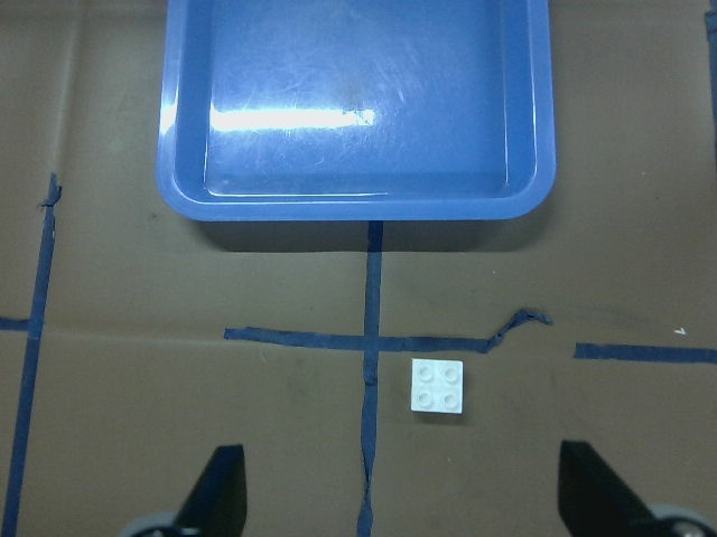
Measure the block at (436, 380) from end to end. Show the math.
Real span ≈ 3.2 cm
Edges: (436, 360), (436, 412)
Span in the image = 412 − 360 = 52 px
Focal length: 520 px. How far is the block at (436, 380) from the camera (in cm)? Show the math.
Distance from the camera = focal length × real span / span in the image = 520 × 3.2 / 52 = 32.0 cm
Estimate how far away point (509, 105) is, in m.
0.368
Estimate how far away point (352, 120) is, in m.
0.378
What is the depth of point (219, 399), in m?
0.352
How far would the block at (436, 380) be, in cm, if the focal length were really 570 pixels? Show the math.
Distance from the camera = focal length × real span / span in the image = 570 × 3.2 / 52 = 35.1 cm
